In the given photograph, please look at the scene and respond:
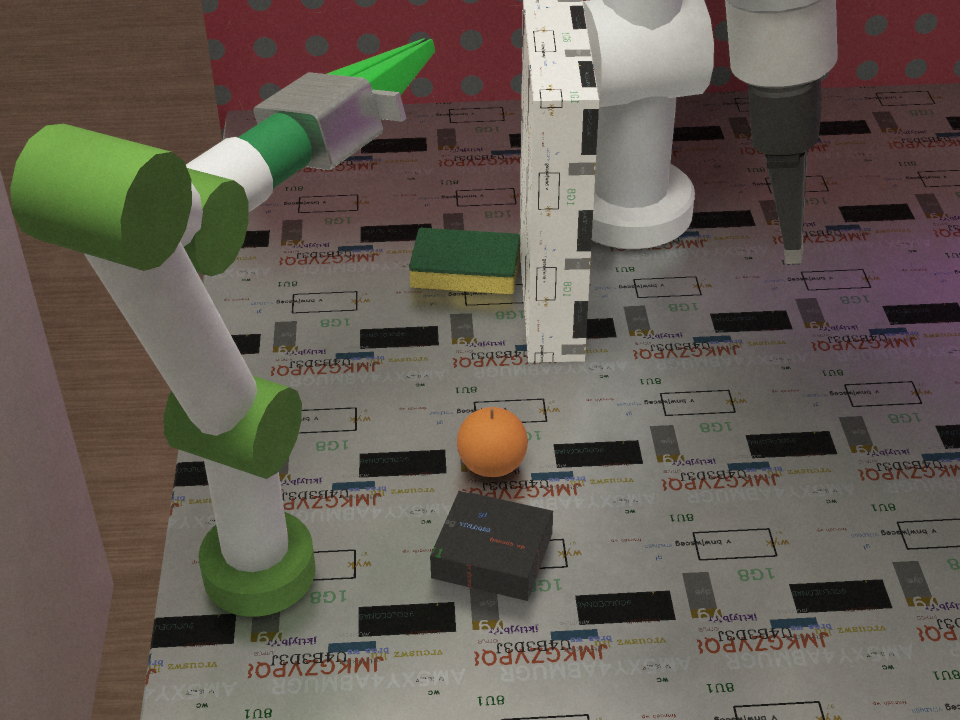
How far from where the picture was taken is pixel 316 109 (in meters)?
1.032

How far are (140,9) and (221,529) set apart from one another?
294.7 centimetres

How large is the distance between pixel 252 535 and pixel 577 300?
385 mm

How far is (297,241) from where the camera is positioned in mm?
1475

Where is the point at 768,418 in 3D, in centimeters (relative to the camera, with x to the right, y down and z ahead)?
(25.9, 5.3, 126.7)

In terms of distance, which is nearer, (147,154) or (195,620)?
(147,154)

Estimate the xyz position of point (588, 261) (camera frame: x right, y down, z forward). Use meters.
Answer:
(0.096, -0.087, 1.249)

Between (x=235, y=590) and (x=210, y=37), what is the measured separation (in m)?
0.770

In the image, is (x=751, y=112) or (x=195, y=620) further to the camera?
(x=195, y=620)

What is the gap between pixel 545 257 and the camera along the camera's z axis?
1245mm

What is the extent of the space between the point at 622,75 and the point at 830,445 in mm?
397

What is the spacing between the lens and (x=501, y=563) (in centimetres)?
110.3

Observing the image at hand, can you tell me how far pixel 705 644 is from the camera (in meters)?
1.078

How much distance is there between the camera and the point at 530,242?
4.054ft

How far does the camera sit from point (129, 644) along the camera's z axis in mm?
2158

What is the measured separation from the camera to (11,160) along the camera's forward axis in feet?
10.444

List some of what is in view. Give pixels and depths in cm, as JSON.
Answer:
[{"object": "sponge", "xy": [465, 261], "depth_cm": 140.1}]

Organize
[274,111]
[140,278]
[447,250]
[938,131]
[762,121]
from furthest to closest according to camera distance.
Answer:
[938,131] → [447,250] → [274,111] → [762,121] → [140,278]
